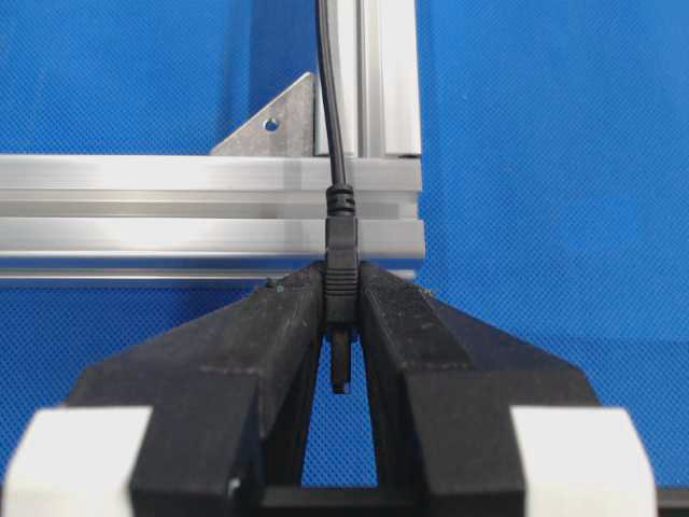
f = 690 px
Do you think the spot at pixel (281,190) or the spot at pixel (422,343) is closer to the camera? spot at pixel (422,343)
Which has the larger distance to the camera, the spot at pixel (67,413) or the spot at pixel (426,262)? spot at pixel (426,262)
what is distance of the spot at pixel (498,285) to the camera
In centimeters, please. A rough figure will do. Just the number. 21
What's the distance from my viewpoint to the spot at pixel (146,112)? In centimeters, please. A rough figure will do. Just the number. 22
What's the z-distance of the spot at pixel (564,70) from the camera? In centimeters, please. A rough figure will do. Just the number. 23
